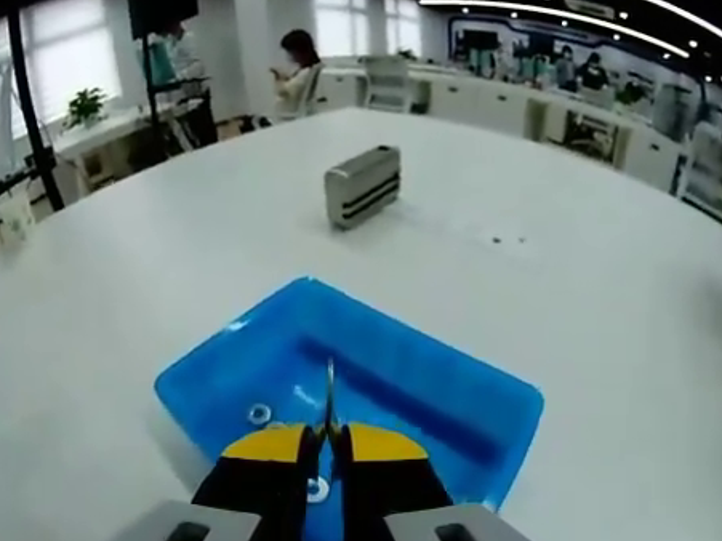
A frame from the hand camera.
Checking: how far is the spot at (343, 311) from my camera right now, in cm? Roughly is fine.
It's about 21 centimetres away.
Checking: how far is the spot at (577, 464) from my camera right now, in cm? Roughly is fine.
That's 16 centimetres.
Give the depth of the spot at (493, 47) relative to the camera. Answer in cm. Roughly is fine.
Estimated at 422 centimetres.
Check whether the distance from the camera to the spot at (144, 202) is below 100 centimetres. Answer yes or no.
yes
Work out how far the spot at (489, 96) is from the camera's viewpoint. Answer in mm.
2132 millimetres, roughly.
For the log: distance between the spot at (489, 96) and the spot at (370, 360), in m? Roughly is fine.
It's about 2.52 metres.
